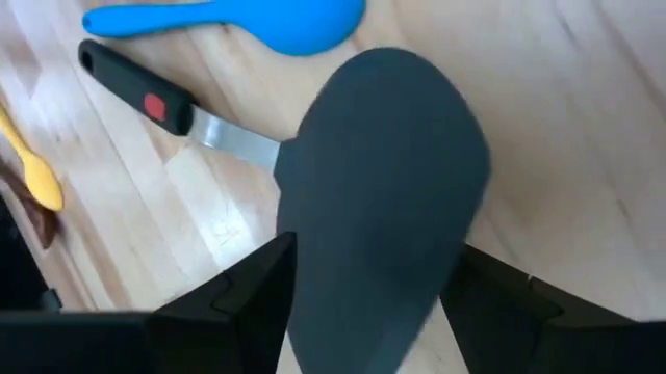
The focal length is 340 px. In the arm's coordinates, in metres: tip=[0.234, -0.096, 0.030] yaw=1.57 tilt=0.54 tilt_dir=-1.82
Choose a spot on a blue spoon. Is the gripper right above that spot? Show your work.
Blue spoon: at (302, 27)
Going straight down, the gripper lands at: (410, 209)
Gap right in the picture ≈ -0.053 m
Gap up in the picture ≈ 0.079 m
Picture right, in the arm's axes = (cos(yaw), sin(yaw)) = (cos(1.57), sin(1.57)) = (0.001, 1.000)
Picture up, in the arm's axes = (-sin(yaw), cos(yaw)) = (-1.000, 0.001)
Move = gap right · picture right + gap up · picture up = -0.053 · (0.001, 1.000) + 0.079 · (-1.000, 0.001) = (-0.079, -0.053) m
Goal = tip + move = (0.234, -0.096) + (-0.079, -0.053) = (0.155, -0.149) m
Distance to move = √((-0.079)² + (-0.053)²) = 0.095 m
Lined up (within 0.02 m)? 0.095 ≥ 0.02, so no
